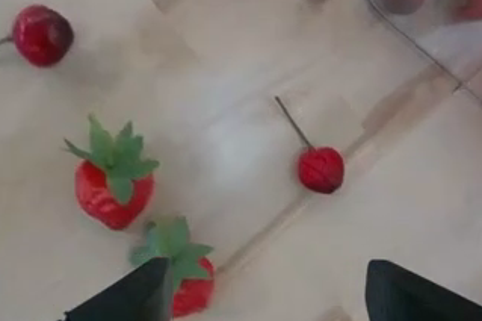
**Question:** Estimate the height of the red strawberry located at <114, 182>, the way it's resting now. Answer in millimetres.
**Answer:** Approx. 33 millimetres.

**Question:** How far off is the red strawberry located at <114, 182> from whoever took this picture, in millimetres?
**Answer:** Approx. 188 millimetres.

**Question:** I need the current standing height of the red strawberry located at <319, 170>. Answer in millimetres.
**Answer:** Approx. 17 millimetres.

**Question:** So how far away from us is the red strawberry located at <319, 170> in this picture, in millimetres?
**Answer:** Approx. 228 millimetres.

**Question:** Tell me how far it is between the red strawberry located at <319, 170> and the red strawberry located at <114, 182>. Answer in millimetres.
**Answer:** Approx. 95 millimetres.

